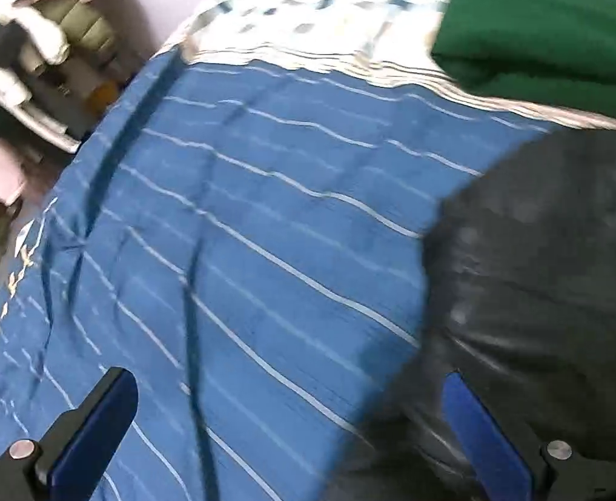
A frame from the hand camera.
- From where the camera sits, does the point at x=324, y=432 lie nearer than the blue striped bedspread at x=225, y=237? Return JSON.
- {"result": true}
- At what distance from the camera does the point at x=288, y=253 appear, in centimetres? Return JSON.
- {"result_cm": 28.3}
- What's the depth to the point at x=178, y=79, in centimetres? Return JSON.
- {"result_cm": 54.3}
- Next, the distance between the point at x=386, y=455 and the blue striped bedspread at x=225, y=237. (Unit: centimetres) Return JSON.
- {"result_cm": 22.1}
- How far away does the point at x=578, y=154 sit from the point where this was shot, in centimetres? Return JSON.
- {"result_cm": 20.0}
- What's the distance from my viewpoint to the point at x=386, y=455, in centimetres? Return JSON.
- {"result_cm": 17.9}
